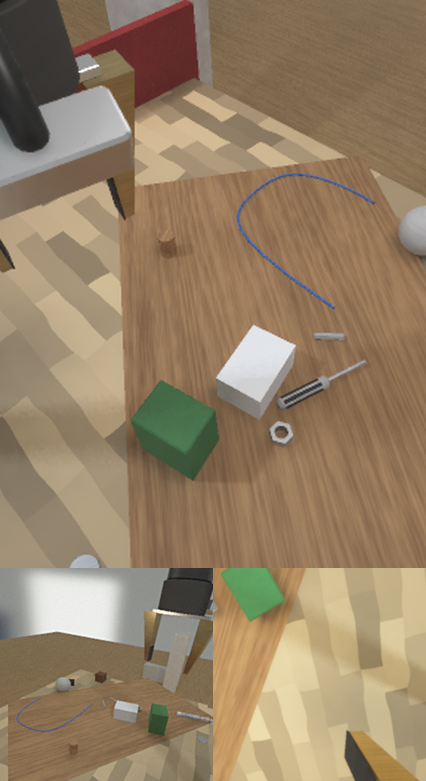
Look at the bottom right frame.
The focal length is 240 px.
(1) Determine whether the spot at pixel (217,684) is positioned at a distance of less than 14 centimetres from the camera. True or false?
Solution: False
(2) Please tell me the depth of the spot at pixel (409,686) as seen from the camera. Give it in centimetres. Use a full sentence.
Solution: The range from the camera to the spot at pixel (409,686) is 38.7 centimetres.
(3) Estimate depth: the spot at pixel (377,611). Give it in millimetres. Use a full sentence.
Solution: From the viewpoint of this photo, the spot at pixel (377,611) is 338 millimetres away.
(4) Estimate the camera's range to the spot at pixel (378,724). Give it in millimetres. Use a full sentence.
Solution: The camera sees the spot at pixel (378,724) at a depth of 403 millimetres.
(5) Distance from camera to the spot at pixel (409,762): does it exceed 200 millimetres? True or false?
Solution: True
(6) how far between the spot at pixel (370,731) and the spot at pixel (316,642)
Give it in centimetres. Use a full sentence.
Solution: In the real scene, the spot at pixel (370,731) and the spot at pixel (316,642) are separated by 17.1 centimetres, point to point.
